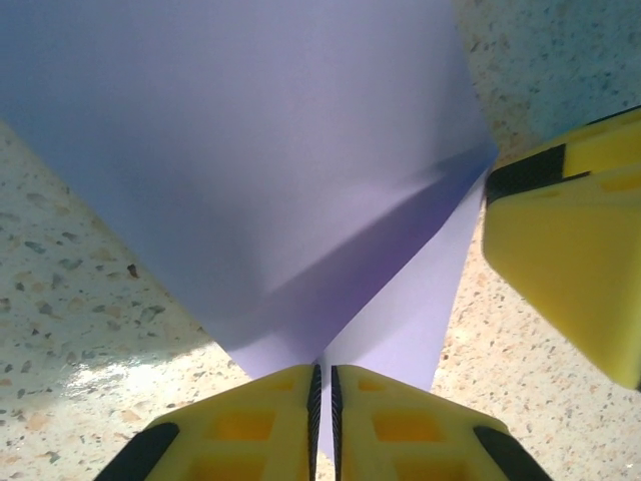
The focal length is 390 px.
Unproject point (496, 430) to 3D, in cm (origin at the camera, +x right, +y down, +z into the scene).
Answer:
(2.8, 3.0, 6.1)

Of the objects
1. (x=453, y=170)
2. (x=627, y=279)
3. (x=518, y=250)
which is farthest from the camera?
(x=453, y=170)

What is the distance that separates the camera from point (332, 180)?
10.6cm

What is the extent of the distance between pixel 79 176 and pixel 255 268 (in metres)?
0.046

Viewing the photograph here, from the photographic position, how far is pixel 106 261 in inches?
3.56

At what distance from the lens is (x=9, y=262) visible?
8.3 centimetres

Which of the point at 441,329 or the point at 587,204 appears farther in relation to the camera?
the point at 441,329

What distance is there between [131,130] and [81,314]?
4.5cm

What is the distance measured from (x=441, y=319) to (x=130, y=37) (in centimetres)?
12.1

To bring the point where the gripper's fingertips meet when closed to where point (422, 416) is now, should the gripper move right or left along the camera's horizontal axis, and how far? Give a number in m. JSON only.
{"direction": "right", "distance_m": 0.017}

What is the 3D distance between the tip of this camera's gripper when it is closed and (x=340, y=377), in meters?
0.014

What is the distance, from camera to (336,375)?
0.083 metres

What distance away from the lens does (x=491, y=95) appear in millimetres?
119

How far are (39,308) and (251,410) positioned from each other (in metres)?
0.057

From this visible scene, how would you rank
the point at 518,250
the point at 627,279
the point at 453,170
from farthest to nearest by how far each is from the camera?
1. the point at 453,170
2. the point at 518,250
3. the point at 627,279

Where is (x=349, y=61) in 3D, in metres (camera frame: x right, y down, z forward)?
(0.007, -0.045, 0.099)

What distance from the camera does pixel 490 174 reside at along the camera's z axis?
0.385ft

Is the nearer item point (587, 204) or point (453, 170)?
point (587, 204)

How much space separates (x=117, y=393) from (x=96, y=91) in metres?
0.073

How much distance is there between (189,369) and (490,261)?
83mm

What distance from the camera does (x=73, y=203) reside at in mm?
85

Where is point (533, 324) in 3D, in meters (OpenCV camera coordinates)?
(0.086, 0.034, 0.157)

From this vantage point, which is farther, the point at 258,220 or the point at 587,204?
the point at 258,220

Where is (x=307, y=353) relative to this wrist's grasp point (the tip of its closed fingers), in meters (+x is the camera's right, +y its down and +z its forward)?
(-0.005, 0.000, 0.024)

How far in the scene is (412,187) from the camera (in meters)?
0.115

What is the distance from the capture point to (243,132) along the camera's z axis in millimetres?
94

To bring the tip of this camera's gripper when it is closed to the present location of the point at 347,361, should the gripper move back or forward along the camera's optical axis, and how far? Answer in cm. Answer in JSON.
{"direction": "forward", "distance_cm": 3.0}
